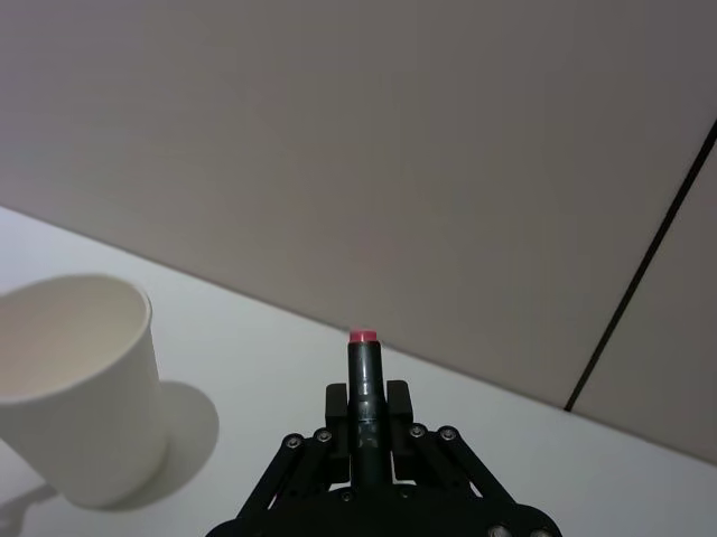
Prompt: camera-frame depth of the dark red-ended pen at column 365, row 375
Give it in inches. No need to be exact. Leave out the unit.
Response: 6

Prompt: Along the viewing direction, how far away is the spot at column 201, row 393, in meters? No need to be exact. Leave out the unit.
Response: 0.33

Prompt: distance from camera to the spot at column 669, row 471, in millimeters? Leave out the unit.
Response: 292

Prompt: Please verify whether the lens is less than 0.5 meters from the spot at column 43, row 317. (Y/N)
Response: Y.

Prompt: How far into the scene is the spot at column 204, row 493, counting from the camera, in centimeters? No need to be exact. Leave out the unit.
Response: 27

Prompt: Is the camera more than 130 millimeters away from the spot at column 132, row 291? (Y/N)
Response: Y.

